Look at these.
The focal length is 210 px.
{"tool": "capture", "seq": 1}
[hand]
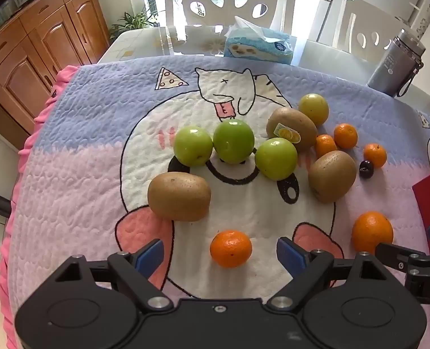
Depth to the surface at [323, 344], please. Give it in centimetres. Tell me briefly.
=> About 3.5 cm from the camera.
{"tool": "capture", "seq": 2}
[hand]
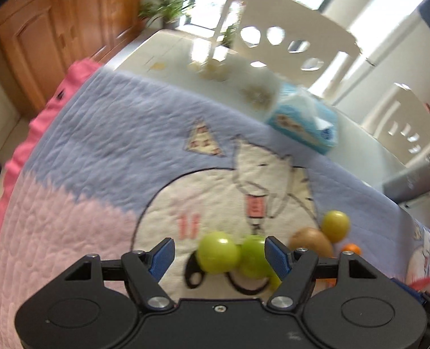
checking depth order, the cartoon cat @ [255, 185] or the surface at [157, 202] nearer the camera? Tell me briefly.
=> The surface at [157, 202], I think.
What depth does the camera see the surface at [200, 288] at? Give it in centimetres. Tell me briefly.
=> It's roughly 21.7 cm from the lens.
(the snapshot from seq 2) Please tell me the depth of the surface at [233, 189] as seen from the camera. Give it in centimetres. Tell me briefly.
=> The camera is 27.5 cm from the surface at [233, 189].
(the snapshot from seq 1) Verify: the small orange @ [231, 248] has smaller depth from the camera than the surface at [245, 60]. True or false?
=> True
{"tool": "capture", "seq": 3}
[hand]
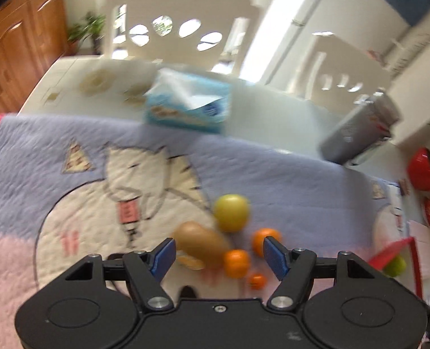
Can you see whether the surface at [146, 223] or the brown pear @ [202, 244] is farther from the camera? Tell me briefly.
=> The surface at [146, 223], I'd say.
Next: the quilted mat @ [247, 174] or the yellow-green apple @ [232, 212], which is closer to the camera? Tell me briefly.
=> The yellow-green apple is closer.
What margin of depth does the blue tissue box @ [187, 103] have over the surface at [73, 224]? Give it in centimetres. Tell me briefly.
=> Around 6.0 cm, I think.
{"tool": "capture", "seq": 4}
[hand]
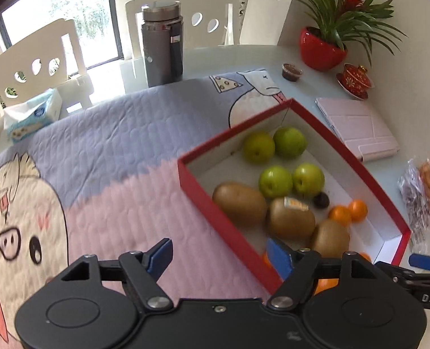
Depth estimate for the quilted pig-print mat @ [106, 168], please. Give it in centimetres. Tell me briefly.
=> Roughly 29.1 cm.
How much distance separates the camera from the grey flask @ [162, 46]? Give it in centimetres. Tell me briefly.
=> 31.8 cm.
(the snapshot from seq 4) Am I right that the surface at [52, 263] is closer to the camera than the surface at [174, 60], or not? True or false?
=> True
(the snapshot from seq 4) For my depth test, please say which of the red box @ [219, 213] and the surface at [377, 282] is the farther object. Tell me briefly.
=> The red box @ [219, 213] is further.
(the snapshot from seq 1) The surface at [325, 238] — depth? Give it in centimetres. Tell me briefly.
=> Estimated at 21.9 cm.
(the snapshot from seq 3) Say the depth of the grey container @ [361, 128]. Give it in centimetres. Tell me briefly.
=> 30.6 cm from the camera.
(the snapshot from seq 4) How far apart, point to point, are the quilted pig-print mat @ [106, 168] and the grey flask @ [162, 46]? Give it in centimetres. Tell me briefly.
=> Roughly 23.0 cm in a straight line.
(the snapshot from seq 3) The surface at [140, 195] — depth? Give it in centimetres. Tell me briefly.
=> Estimated at 26.1 cm.
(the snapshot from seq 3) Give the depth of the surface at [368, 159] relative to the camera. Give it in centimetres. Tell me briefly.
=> About 45.5 cm from the camera.
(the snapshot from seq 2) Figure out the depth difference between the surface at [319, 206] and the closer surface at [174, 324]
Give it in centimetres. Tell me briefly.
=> Looks like 25.2 cm.
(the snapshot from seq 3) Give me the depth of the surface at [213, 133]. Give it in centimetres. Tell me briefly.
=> Somewhere near 33.8 cm.
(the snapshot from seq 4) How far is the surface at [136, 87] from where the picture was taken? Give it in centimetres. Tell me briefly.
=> That's 42.3 cm.
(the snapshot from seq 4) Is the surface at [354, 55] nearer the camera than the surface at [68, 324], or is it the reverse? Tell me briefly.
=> The surface at [68, 324], I think.
